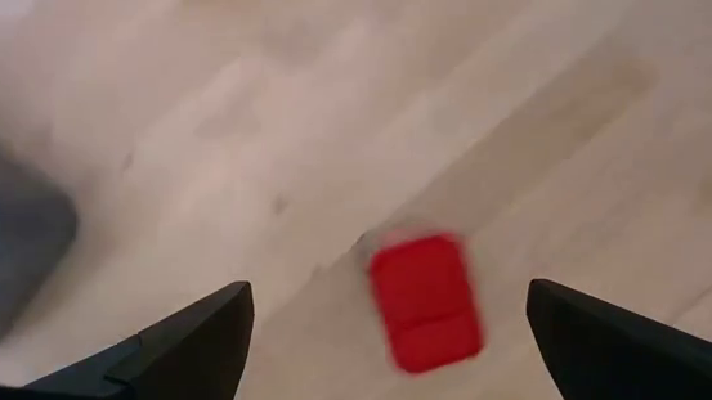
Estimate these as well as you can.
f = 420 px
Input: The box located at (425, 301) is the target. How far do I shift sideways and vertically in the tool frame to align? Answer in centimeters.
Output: Shift 3 cm to the right and 5 cm down.
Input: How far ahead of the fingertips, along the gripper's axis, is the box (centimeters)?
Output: The box is 8 cm ahead.
